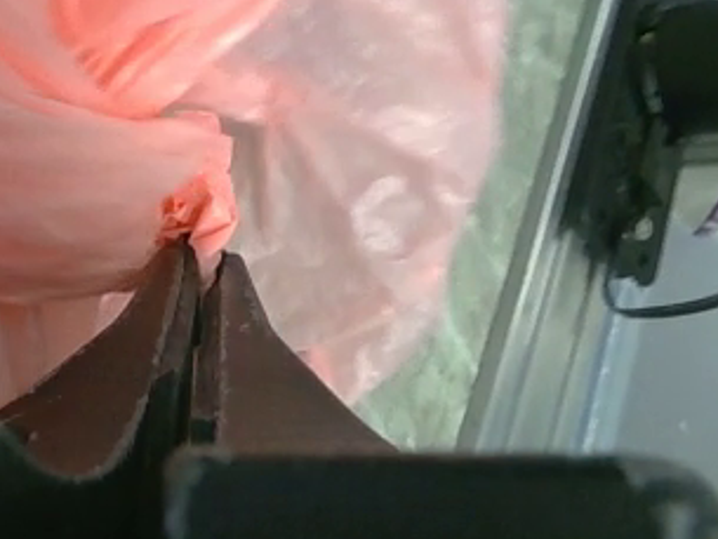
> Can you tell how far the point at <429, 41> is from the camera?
340 mm
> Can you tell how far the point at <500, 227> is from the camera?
378 mm
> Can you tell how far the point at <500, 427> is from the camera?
375 mm
